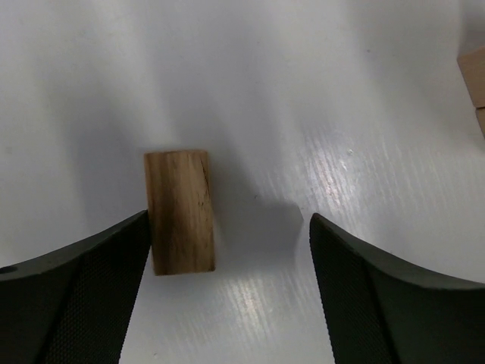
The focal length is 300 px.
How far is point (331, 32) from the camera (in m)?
0.150
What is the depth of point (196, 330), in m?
0.162
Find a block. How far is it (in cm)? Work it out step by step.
Location: (177, 174)
Edge pixels: (175, 151), (184, 272)
Apparent span = √((184 - 175)² + (272 - 151)²) = 121 px
True span ≈ 5.8 cm
Distance from the camera = focal length · true span / apparent span = 300 · 5.8 / 121 = 14.4 cm
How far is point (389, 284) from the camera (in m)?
0.070
